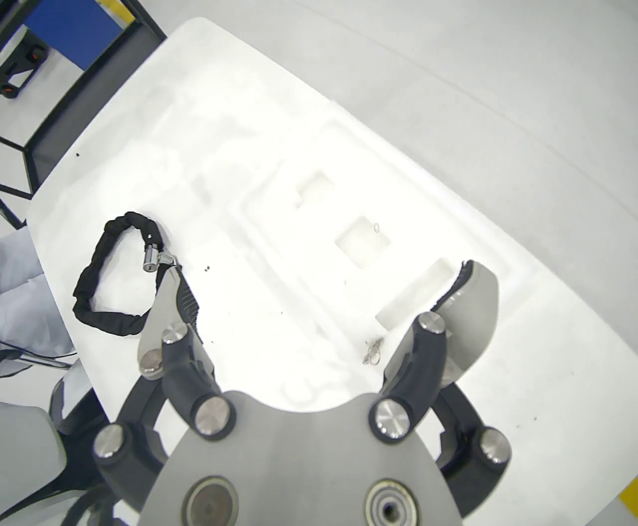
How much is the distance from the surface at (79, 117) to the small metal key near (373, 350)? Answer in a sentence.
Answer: From the surface at (79, 117) to the small metal key near (373, 350) it is 48.5in.
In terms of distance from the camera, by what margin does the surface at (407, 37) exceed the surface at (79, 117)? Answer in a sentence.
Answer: Along the depth axis, the surface at (407, 37) lies beyond the surface at (79, 117) by 7.1in.
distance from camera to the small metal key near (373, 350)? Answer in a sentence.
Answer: The image puts the small metal key near (373, 350) at a depth of 9.9in.
